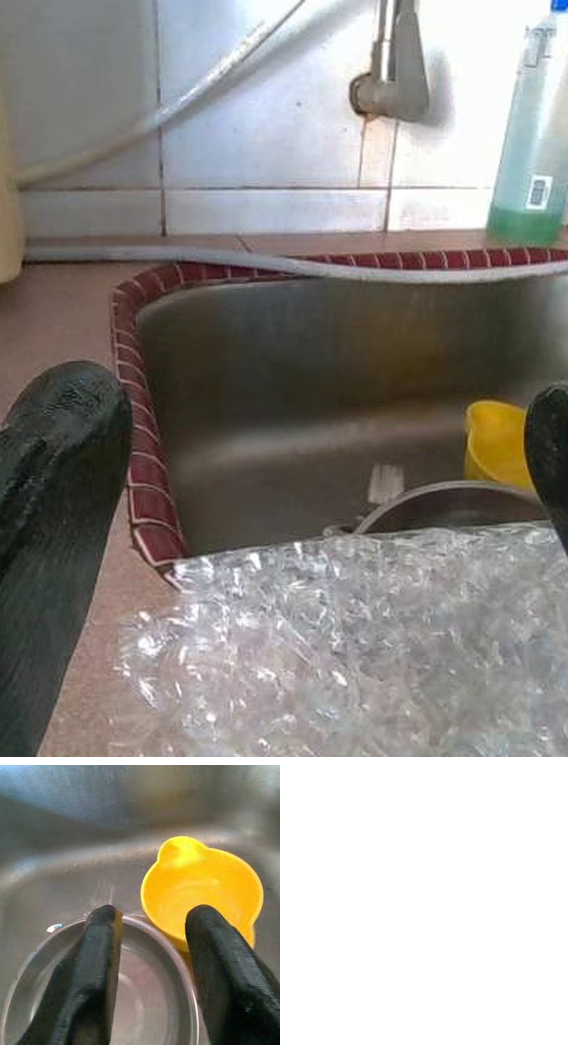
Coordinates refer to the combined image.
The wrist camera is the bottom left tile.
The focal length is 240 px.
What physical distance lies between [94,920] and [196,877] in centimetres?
17.0

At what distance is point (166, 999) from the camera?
0.669ft

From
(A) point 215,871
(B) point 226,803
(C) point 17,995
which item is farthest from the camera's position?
(B) point 226,803

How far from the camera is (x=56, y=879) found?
0.306m

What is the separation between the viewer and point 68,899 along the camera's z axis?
29.2 cm

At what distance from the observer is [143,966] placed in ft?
0.727

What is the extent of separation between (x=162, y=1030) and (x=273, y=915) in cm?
16.4

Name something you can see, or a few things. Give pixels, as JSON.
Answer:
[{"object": "round clear glass bowl", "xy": [148, 999]}]

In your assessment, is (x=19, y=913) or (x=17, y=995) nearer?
(x=17, y=995)

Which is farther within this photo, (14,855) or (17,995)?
(14,855)

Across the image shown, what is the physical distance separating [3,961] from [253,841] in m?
0.320

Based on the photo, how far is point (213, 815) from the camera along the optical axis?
0.285 metres

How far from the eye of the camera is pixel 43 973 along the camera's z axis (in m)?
0.205

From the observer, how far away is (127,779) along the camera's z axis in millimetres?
239

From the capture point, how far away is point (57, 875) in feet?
1.012

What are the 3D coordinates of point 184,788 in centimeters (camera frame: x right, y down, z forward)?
(4.7, -12.5, 25.3)

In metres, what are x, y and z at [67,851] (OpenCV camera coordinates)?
(-0.096, -0.070, 0.302)
